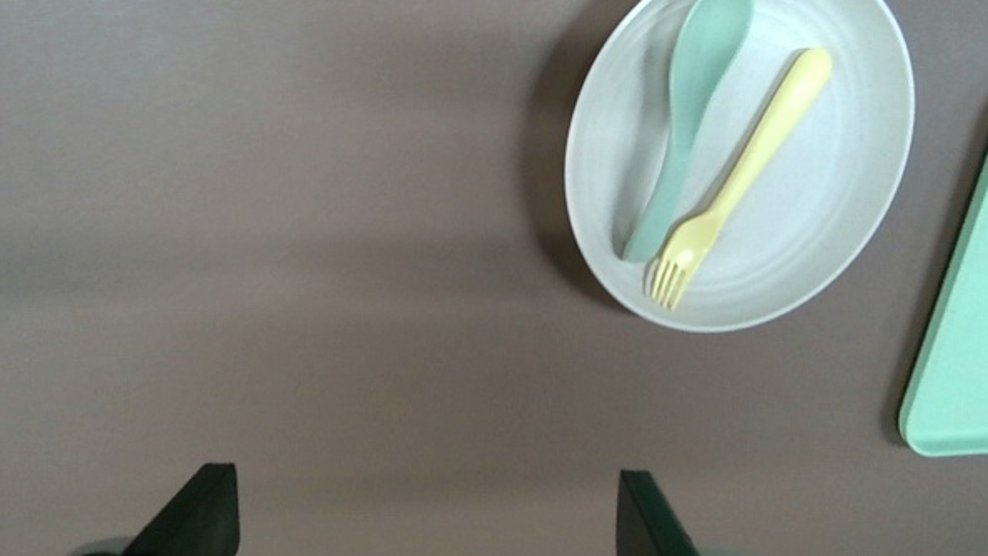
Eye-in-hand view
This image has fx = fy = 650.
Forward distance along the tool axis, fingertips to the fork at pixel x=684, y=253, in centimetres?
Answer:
About 20.7 cm.
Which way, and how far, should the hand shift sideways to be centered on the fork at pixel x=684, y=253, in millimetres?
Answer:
Right: 132 mm.
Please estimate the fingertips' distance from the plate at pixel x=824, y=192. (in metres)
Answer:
About 0.322 m.
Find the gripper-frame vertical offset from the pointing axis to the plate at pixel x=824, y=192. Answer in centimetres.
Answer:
Up: 8.4 cm.
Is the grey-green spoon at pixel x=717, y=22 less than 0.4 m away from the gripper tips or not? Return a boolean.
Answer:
True
